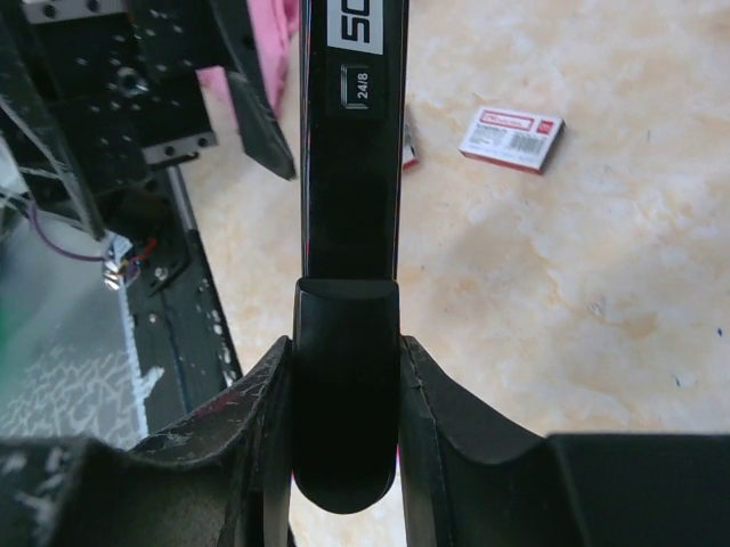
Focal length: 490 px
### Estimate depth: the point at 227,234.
It's 20.5 in away.

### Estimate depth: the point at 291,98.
It's 21.3 in away.

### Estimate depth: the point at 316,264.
It's 4.7 in away.

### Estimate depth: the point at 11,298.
It's 29.6 in away.

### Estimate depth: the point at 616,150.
It's 12.7 in away.

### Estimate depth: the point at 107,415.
It's 20.4 in away.

